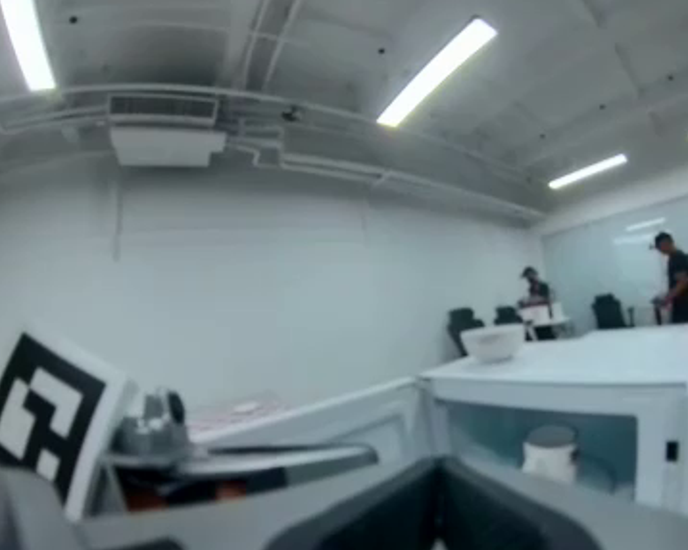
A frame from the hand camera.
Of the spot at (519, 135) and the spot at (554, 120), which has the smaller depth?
The spot at (554, 120)
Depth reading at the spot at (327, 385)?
10.1 feet
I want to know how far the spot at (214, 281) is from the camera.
9.8 feet
